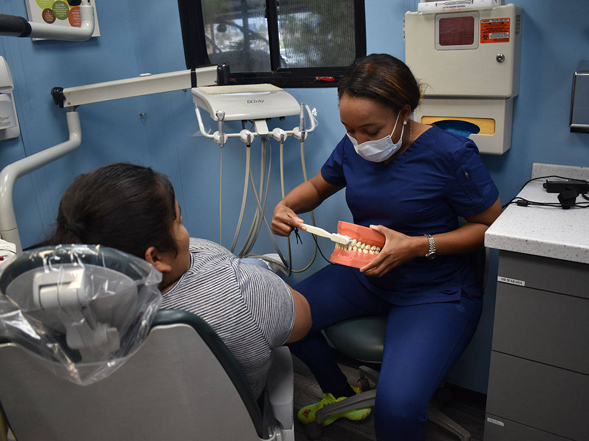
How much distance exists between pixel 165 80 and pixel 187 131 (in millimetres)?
564

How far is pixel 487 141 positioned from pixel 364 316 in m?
0.65

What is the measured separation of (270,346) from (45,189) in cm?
157

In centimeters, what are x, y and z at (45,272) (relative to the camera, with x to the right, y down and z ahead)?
(-33, 7, 67)

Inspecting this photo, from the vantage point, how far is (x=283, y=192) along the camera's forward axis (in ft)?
7.02

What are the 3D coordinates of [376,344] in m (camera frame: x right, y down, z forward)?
(0.23, 0.35, 1.42)

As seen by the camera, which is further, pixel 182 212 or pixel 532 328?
pixel 182 212

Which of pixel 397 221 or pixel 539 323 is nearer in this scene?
pixel 539 323

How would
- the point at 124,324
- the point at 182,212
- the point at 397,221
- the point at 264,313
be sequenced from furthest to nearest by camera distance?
the point at 182,212, the point at 397,221, the point at 264,313, the point at 124,324

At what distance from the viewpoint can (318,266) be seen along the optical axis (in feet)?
7.15

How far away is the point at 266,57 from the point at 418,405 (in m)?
1.53

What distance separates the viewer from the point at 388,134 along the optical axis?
1337 millimetres

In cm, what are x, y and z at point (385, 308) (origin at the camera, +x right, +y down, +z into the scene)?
(28, 27, 153)

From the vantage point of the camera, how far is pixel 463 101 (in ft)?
4.98

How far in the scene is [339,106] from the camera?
136 cm

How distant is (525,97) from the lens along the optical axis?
1509mm

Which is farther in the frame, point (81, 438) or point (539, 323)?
point (539, 323)

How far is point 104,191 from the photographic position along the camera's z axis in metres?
0.83

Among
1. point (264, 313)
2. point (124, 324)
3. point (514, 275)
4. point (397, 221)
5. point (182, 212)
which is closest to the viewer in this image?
point (124, 324)

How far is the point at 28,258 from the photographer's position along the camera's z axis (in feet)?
2.26

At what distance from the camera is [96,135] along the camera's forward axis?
2.31m

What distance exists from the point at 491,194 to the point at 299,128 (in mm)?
743

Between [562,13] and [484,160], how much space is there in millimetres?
465
